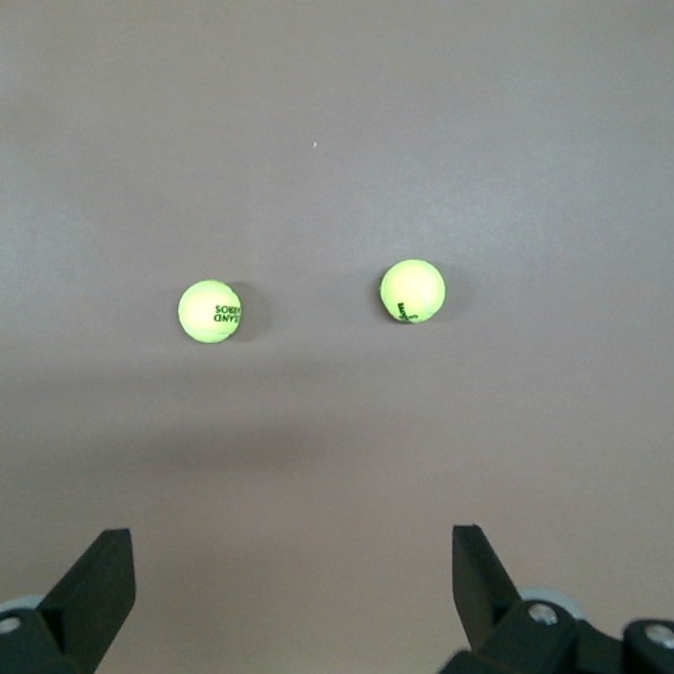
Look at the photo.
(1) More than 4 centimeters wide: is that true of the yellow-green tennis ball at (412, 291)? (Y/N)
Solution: Y
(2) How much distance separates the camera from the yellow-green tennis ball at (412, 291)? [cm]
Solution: 56.2
